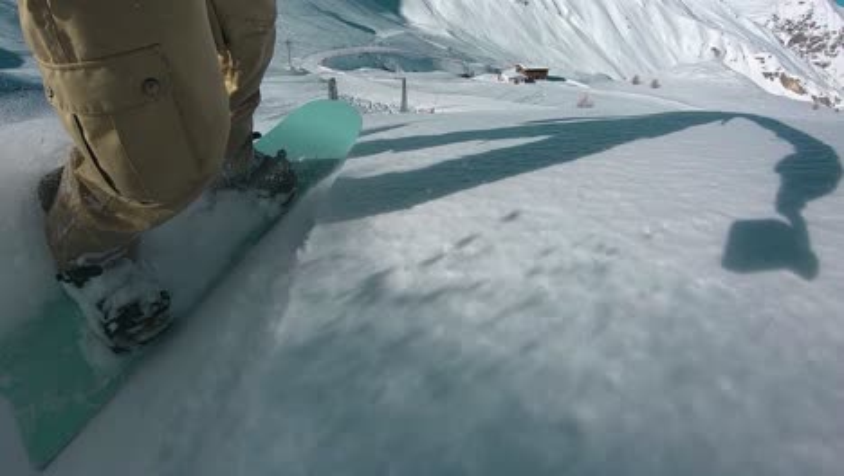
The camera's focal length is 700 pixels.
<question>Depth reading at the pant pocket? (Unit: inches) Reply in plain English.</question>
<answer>It's 34.5 inches away.</answer>
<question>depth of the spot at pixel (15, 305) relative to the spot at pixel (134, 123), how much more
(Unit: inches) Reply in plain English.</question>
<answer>by 12.7 inches</answer>
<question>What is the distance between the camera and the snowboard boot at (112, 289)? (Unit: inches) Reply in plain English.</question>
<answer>I'd estimate 43.4 inches.</answer>
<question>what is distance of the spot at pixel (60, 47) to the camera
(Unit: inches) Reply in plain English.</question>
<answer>Its depth is about 32.9 inches.</answer>
